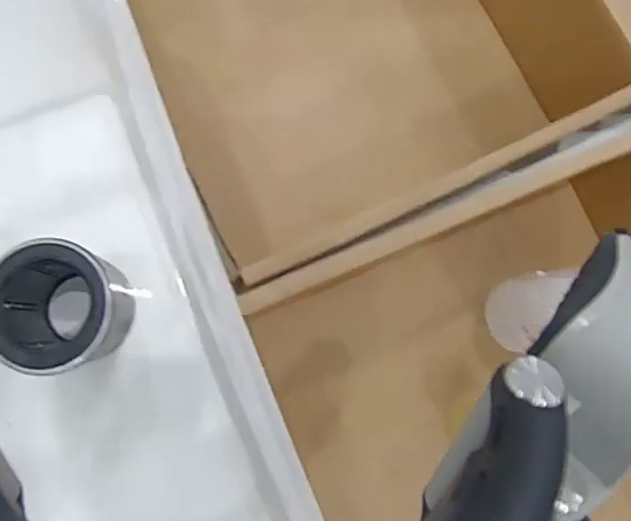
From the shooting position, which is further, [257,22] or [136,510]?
[257,22]

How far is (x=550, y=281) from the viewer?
10.09 inches

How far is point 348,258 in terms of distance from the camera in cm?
22.7

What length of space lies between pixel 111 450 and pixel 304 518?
12.7 cm

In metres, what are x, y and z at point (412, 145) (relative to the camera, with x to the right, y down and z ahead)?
(0.051, -0.063, 0.307)

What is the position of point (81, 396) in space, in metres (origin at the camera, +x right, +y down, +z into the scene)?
(-0.116, 0.067, 0.263)

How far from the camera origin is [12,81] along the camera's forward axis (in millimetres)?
238

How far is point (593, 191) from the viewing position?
30.8cm

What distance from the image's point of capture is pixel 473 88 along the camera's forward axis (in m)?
0.32

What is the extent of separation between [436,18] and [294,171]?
126 mm

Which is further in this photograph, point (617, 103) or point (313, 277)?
point (617, 103)

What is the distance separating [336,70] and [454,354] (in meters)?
0.17

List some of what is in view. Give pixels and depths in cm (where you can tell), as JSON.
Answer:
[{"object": "black cylindrical bearing", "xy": [56, 308], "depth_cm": 25.5}, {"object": "clear plastic bin", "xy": [129, 129]}]

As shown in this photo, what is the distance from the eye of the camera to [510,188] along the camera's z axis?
24.2 centimetres

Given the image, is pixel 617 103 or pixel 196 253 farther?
pixel 617 103

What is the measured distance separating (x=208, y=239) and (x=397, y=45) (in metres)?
0.19

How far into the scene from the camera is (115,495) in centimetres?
26.2

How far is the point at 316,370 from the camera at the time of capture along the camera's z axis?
28.4 centimetres
